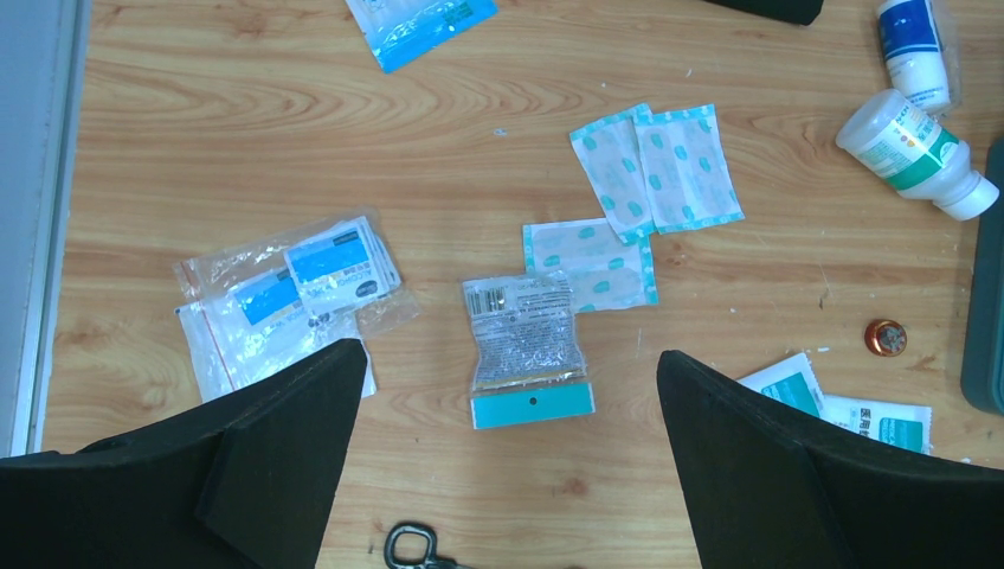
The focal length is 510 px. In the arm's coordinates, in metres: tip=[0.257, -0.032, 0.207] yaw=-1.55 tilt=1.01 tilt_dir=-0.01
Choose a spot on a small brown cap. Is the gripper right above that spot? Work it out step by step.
Small brown cap: pixel (883, 332)
Going straight down, the gripper lands at: (497, 357)
Offset right in the image ≈ 0.267 m
Offset up in the image ≈ 0.020 m
Image right, in the arm's axes = (cos(yaw), sin(yaw)) = (cos(-1.55), sin(-1.55)) = (0.021, -1.000)
Image up, in the arm's axes = (-sin(yaw), cos(yaw)) = (1.000, 0.021)
Move = offset right * image right + offset up * image up = 0.267 * (0.021, -1.000) + 0.020 * (1.000, 0.021) = (0.026, -0.267) m
Target = tip + move = (0.257, -0.032) + (0.026, -0.267) = (0.283, -0.299) m
Distance to move = sqrt(0.026^2 + (-0.267)^2) = 0.268 m
Lined up (within 0.02 m)? 0.268 >= 0.02, so no
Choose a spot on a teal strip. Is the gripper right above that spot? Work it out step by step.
Teal strip: pixel (559, 402)
Going straight down, the gripper lands at: (497, 357)
Offset right in the image ≈ 0.041 m
Offset up in the image ≈ -0.029 m
Image right, in the arm's axes = (cos(yaw), sin(yaw)) = (cos(-1.55), sin(-1.55)) = (0.021, -1.000)
Image up, in the arm's axes = (-sin(yaw), cos(yaw)) = (1.000, 0.021)
Move = offset right * image right + offset up * image up = 0.041 * (0.021, -1.000) + (-0.029) * (1.000, 0.021) = (-0.028, -0.042) m
Target = tip + move = (0.257, -0.032) + (-0.028, -0.042) = (0.229, -0.074) m
Distance to move = sqrt((-0.028)^2 + (-0.042)^2) = 0.050 m
Lined up (within 0.02 m)? 0.050 >= 0.02, so no
